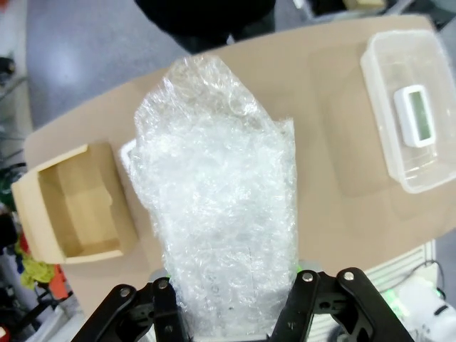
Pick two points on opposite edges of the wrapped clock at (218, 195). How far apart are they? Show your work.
True span ≈ 5.8 cm
Opposite edges: (139, 198), (295, 194)
Apparent span = sqrt((295 - 139)^2 + (198 - 194)^2) = 156 px
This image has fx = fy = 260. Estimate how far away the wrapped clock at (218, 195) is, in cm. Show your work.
Depth = focal length * true span / apparent span = 260 * 5.8 / 156 = 9.7 cm
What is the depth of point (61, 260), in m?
0.510
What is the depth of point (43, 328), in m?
1.334
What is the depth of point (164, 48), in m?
1.422
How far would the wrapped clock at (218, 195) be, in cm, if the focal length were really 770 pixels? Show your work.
Depth = focal length * true span / apparent span = 770 * 5.8 / 156 = 28.6 cm
